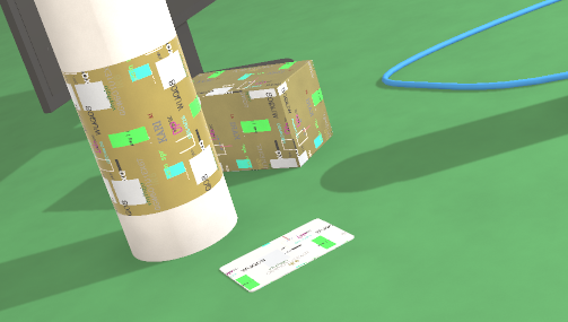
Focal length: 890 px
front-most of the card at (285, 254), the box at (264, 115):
card
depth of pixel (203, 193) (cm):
67.3
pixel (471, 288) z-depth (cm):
52.1
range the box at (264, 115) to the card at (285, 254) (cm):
17.8
